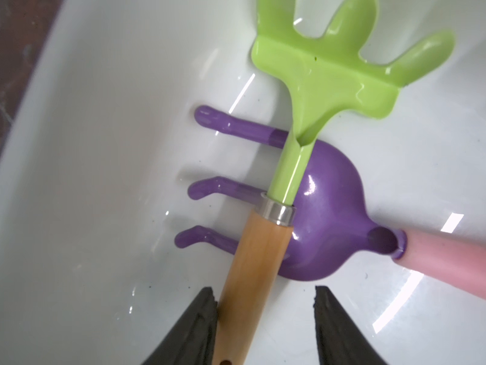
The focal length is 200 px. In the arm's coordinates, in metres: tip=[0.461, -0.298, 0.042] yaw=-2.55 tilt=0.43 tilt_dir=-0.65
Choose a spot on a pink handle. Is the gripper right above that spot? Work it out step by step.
Pink handle: at (482, 274)
Where the gripper would land: (265, 296)
Error right in the picture ≈ 0.093 m
Error up in the picture ≈ 0.013 m
Picture right, in the arm's axes = (cos(yaw), sin(yaw)) = (cos(-2.55), sin(-2.55)) = (-0.830, -0.558)
Picture up, in the arm's axes = (-sin(yaw), cos(yaw)) = (0.558, -0.830)
Move = error right · picture right + error up · picture up = 0.093 · (-0.830, -0.558) + 0.013 · (0.558, -0.830) = (-0.070, -0.063) m
New position = tip + move = (0.461, -0.298) + (-0.070, -0.063) = (0.391, -0.361) m
Distance to move = √((-0.070)² + (-0.063)²) = 0.094 m
Lined up (within 0.02 m)? 0.094 ≥ 0.02, so no
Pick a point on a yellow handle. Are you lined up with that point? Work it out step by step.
Yellow handle: at (265, 238)
Where the gripper would land: (265, 296)
Error right in the picture ≈ 0.000 m
Error up in the picture ≈ 0.027 m
Picture right, in the arm's axes = (cos(yaw), sin(yaw)) = (cos(-2.55), sin(-2.55)) = (-0.830, -0.558)
Picture up, in the arm's axes = (-sin(yaw), cos(yaw)) = (0.558, -0.830)
Move = error right · picture right + error up · picture up = 0.000 · (-0.830, -0.558) + 0.027 · (0.558, -0.830) = (0.015, -0.022) m
New position = tip + move = (0.461, -0.298) + (0.015, -0.022) = (0.476, -0.320) m
Distance to move = √(0.015² + (-0.022)²) = 0.027 m
Lined up (within 0.02 m)? 0.027 ≥ 0.02, so no
